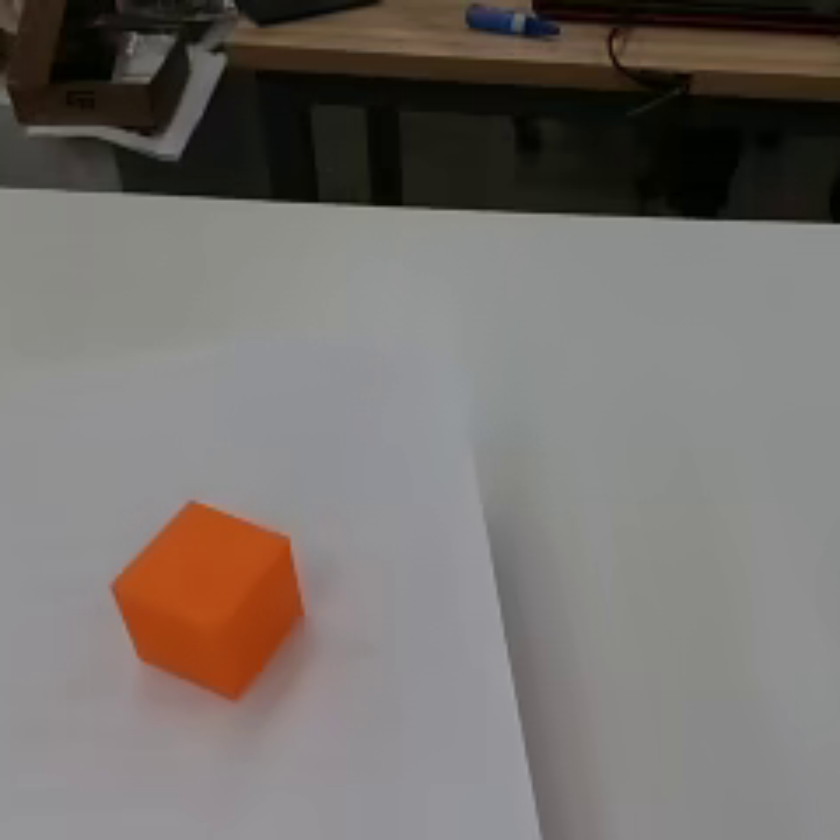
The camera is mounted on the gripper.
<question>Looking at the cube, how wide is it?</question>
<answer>Somewhere near 56 mm.</answer>
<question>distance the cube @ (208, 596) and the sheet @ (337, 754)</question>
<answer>Just about 64 mm.</answer>
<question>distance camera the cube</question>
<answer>Somewhere near 329 mm.</answer>
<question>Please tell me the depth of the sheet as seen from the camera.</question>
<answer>Roughly 333 mm.</answer>
